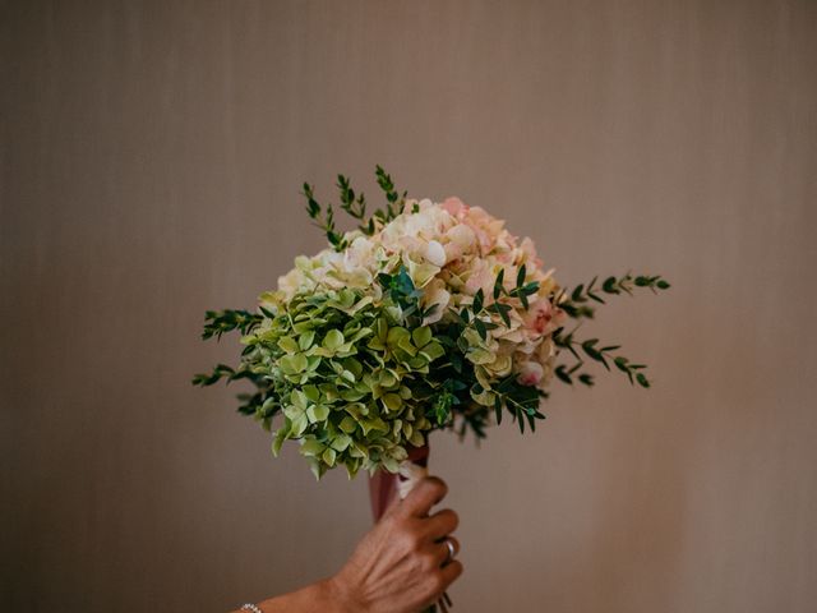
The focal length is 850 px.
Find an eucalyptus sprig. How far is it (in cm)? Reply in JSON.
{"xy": [607, 287], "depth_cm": 71.9}
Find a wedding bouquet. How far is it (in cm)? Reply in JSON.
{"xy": [412, 331], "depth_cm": 63.0}
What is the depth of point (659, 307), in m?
0.96
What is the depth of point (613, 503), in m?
0.97
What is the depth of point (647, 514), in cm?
96.1
